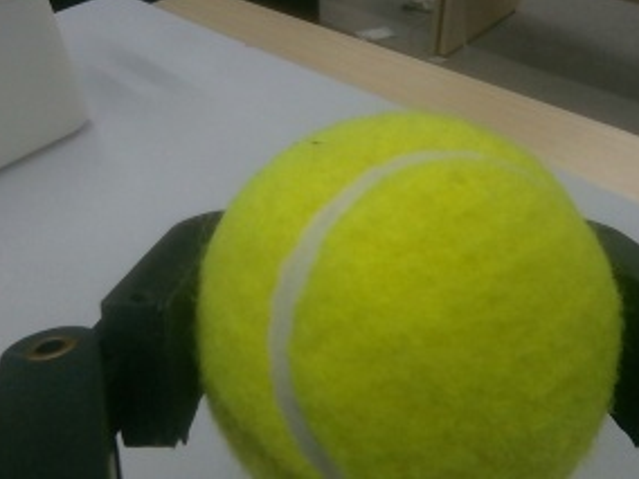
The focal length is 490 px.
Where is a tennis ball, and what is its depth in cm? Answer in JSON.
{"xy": [408, 322], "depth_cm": 5.6}
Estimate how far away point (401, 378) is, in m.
0.06
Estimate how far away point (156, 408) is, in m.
0.07
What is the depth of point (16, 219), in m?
0.26
